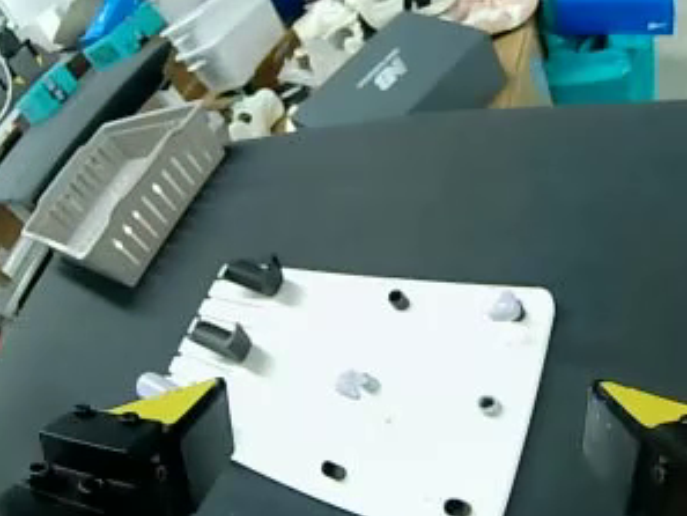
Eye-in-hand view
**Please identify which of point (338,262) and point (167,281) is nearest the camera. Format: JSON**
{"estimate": "point (338,262)"}

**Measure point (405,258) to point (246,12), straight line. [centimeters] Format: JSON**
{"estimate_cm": 173.9}

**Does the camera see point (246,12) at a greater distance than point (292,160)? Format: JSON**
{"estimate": true}

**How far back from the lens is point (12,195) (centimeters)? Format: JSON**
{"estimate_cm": 133.8}

